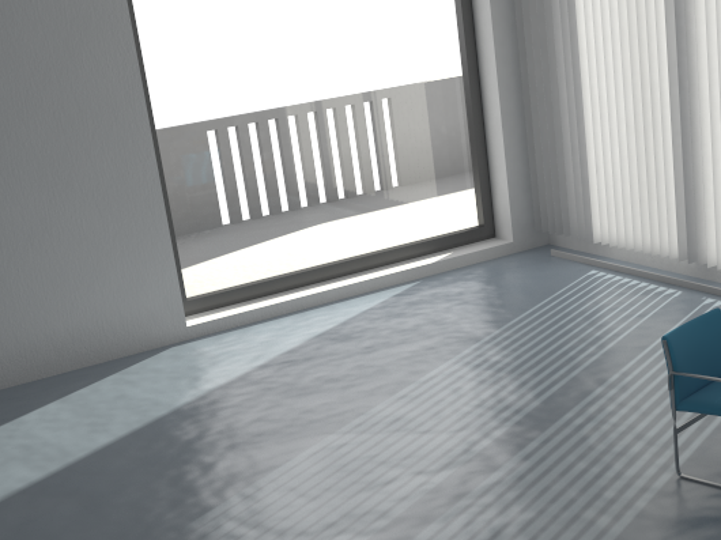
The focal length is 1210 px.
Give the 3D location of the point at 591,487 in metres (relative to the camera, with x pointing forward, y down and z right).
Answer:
(5.72, 1.05, 1.11)

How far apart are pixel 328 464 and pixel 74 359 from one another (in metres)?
3.02

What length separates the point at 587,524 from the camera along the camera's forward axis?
5.36 metres

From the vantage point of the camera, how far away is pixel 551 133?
9.96 metres

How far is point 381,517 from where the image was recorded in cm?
572

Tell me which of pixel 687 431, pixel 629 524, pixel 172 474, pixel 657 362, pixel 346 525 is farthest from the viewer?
pixel 657 362

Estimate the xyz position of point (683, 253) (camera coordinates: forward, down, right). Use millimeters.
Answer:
(8846, -121, 2390)

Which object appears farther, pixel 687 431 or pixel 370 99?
pixel 370 99

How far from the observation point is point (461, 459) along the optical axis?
20.6 feet

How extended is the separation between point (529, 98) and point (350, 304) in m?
2.36

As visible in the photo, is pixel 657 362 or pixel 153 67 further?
pixel 153 67

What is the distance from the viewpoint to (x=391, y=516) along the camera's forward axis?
18.8 ft

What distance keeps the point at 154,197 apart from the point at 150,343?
108cm

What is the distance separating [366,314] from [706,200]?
2635mm

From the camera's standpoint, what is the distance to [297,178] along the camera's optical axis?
9726 mm

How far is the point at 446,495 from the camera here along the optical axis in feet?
19.2

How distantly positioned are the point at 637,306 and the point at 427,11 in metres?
3.19

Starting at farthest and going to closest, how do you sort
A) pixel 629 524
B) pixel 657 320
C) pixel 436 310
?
pixel 436 310 > pixel 657 320 > pixel 629 524

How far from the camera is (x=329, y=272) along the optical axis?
9903 mm

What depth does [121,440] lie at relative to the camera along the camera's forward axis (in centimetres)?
724

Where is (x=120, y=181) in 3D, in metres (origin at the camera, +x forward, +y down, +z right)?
(8.73, -0.62, -1.70)

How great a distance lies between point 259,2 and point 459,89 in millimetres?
1931

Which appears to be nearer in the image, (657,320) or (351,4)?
(657,320)
